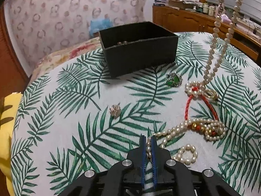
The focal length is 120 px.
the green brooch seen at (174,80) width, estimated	2.5 cm
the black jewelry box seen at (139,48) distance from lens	17.0 cm
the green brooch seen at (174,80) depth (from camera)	18.3 cm
